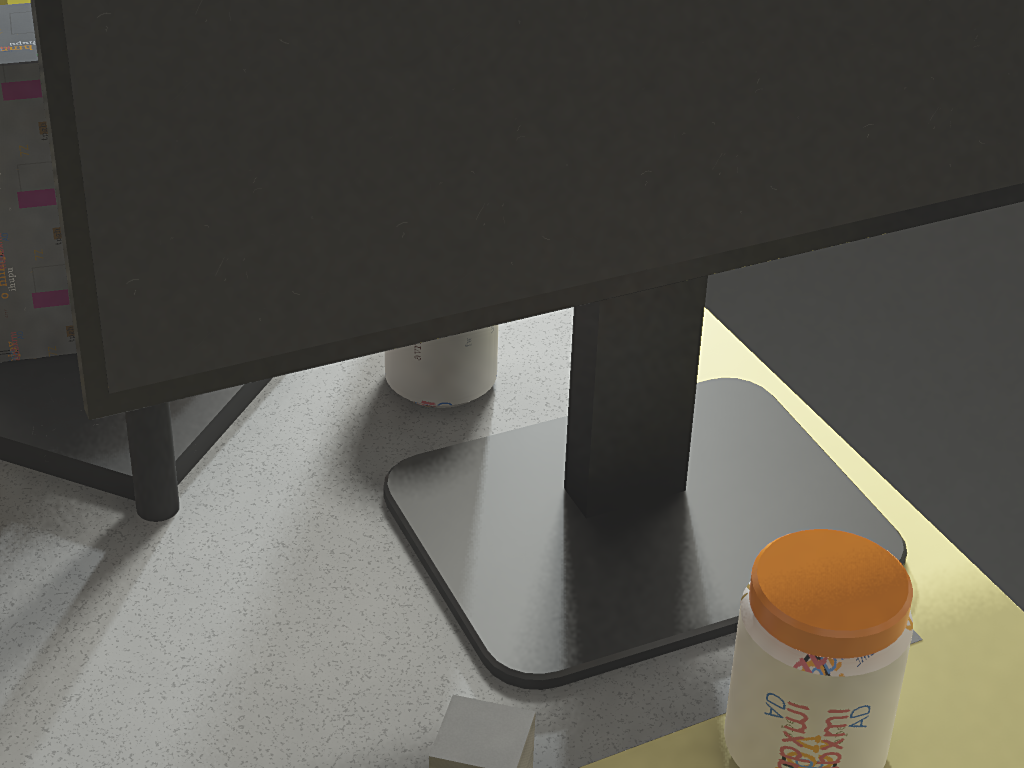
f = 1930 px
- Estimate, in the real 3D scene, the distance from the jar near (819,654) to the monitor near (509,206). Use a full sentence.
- Going straight from the jar near (819,654) to the monitor near (509,206) covers 220 millimeters.
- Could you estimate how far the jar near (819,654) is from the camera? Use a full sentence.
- The picture puts the jar near (819,654) at a depth of 755 millimeters.
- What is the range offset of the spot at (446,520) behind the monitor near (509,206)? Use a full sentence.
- From the viewpoint, the spot at (446,520) is farther than the monitor near (509,206) by approximately 135 millimeters.
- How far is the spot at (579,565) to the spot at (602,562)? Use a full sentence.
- The vector from the spot at (579,565) to the spot at (602,562) has a length of 11 millimeters.
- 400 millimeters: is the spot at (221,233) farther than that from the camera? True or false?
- true
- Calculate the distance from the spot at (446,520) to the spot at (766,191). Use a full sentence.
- The distance from the spot at (446,520) to the spot at (766,191) is 224 millimeters.
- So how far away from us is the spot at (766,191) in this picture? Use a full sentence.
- The estimated depth of the spot at (766,191) from the camera is 851 millimeters.
